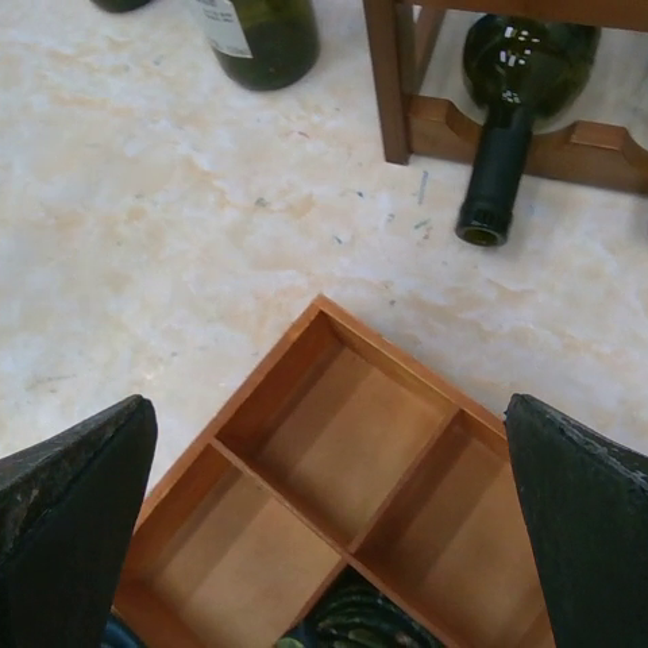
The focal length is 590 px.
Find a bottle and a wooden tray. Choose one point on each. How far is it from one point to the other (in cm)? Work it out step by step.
Bottle: at (261, 33), depth ~ 35.5 cm
Wooden tray: at (340, 473), depth ~ 30.7 cm
Offset in the image plane ~ 26.1 cm
Depth offset = 35.5 - 30.7 = 4.8 cm
Distance = sqrt(offset in the image plane**2 + depth offset**2) = sqrt(26.1**2 + 4.8**2) = 26.5 cm
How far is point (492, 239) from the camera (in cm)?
31.7
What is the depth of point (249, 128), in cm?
39.6
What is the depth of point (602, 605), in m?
0.096
